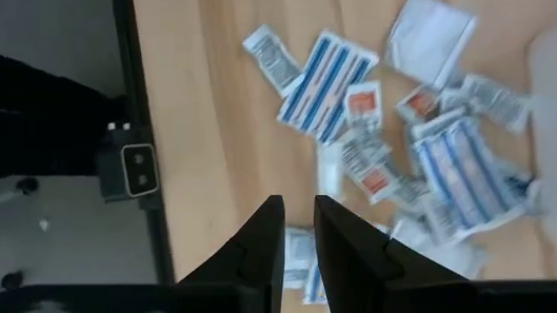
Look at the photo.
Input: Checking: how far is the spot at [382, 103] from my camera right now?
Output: 289 millimetres.
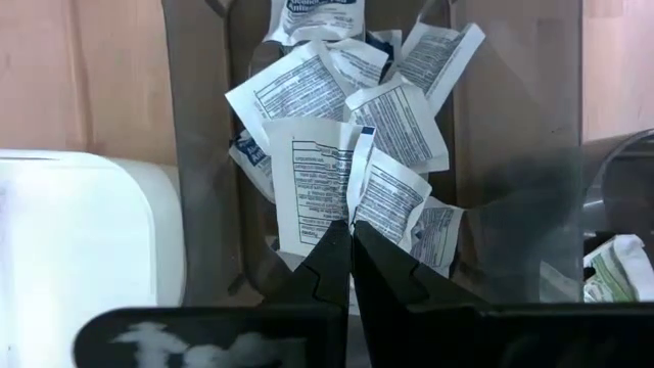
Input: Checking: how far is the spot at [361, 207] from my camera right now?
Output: 134 millimetres.
